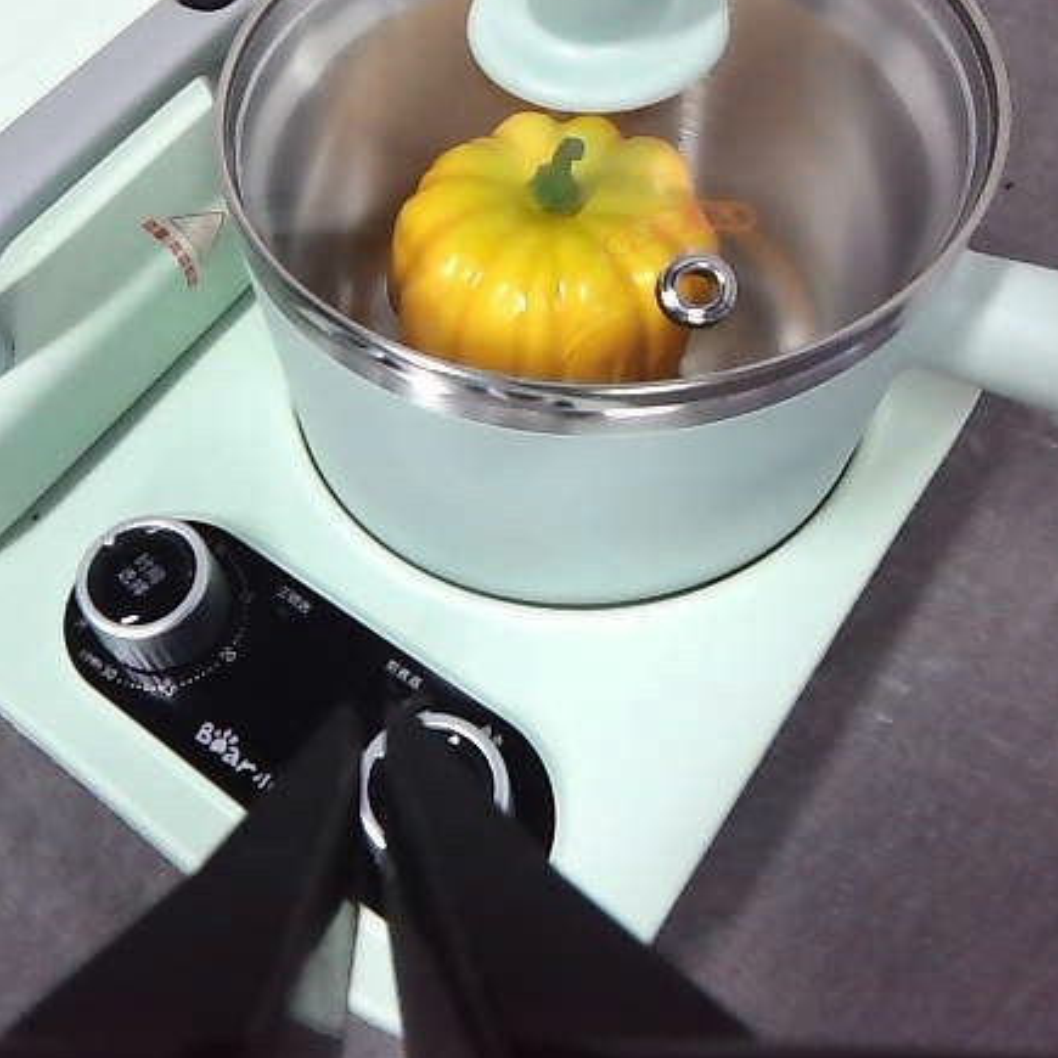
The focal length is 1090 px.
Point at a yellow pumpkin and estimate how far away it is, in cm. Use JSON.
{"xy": [533, 242], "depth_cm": 25.5}
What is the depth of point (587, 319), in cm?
24.9
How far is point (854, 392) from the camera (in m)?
0.22
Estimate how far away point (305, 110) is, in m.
0.27
